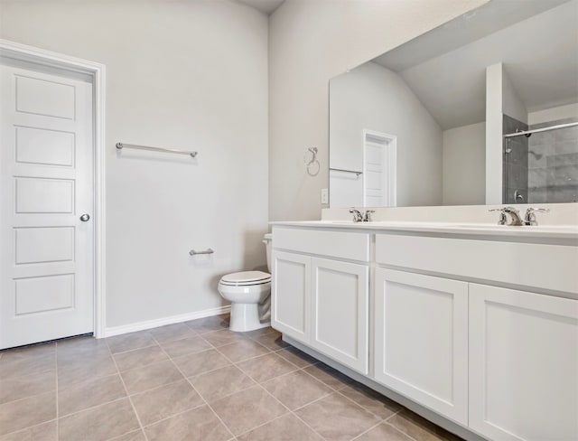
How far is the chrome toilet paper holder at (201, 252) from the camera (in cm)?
271.7
